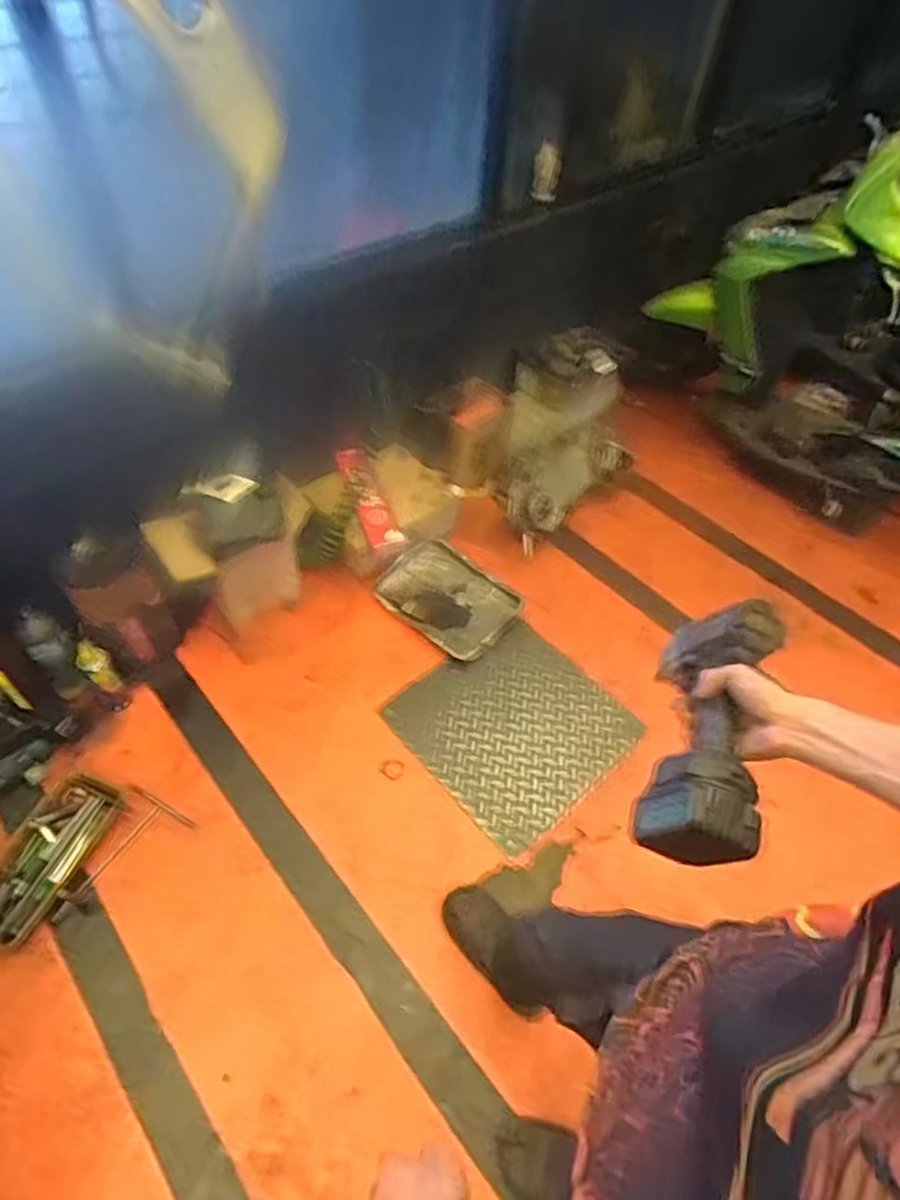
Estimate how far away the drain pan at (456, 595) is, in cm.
189.4
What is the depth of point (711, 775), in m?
0.628
